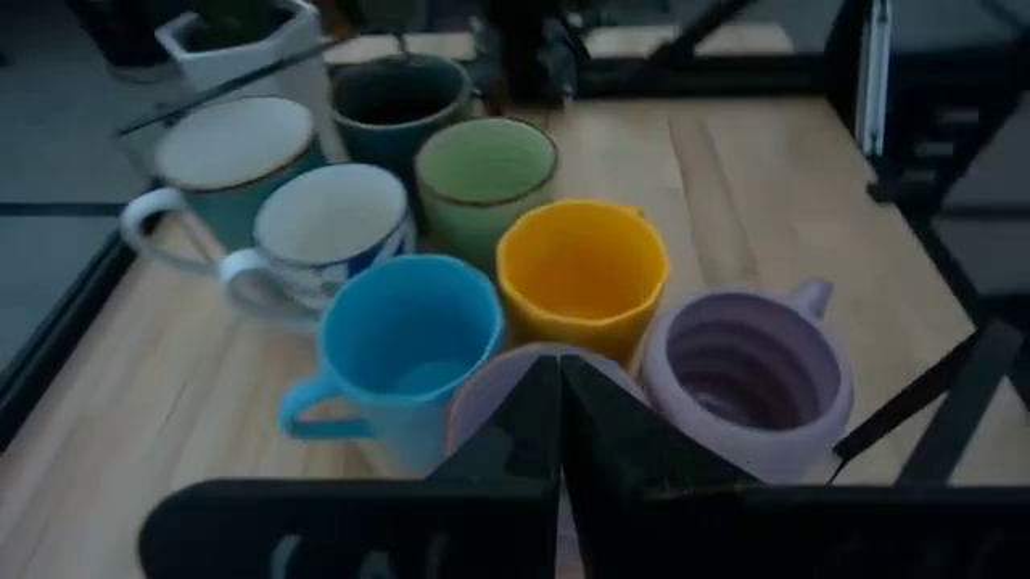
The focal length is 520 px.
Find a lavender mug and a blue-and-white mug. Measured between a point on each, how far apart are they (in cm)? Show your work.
Lavender mug: pixel (745, 370), depth ≈ 26.5 cm
Blue-and-white mug: pixel (333, 224), depth ≈ 28.1 cm
Gap in the image plane ≈ 22.9 cm
Depth gap = 28.1 - 26.5 = 1.6 cm
Straight-line distance = sqrt(gap in the image plane^2 + depth gap^2) = sqrt(22.9^2 + 1.6^2) = 23.0 cm
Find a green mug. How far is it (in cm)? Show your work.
Location: (488, 160)
Opposite edges: (437, 235), (526, 123)
Size in the image = sqrt((526 - 437)^2 + (235 - 123)^2) = 143 px
True size ≈ 9.2 cm
Depth = focal length * true size / size in the image = 520 * 9.2 / 143 = 33.5 cm
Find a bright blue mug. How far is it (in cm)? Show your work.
Location: (412, 320)
Opposite edges: (358, 438), (448, 258)
Size in the image = sqrt((448 - 358)^2 + (438 - 258)^2) = 201 px
True size ≈ 11.0 cm
Depth = focal length * true size / size in the image = 520 * 11.0 / 201 = 28.5 cm
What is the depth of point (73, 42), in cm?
258.5
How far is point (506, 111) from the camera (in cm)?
60.3
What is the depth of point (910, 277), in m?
0.434
